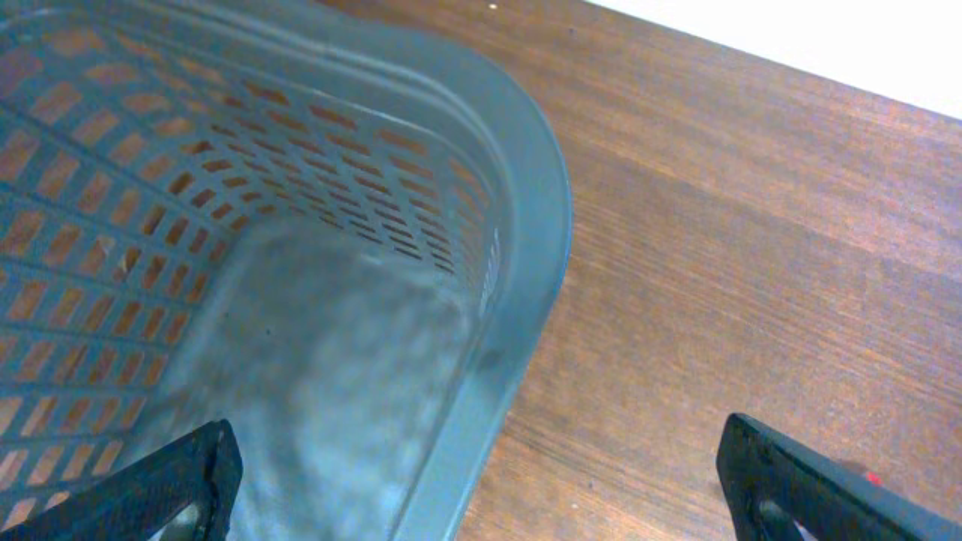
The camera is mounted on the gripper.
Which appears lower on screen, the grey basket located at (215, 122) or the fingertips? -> In the camera image, the fingertips appear lower than the grey basket located at (215, 122).
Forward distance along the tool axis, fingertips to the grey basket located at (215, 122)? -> Still 23.2 centimetres.
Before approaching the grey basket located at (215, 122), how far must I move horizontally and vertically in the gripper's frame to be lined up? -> It's 16.1 centimetres left and 2.4 centimetres up.
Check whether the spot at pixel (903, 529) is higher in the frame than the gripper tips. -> No.
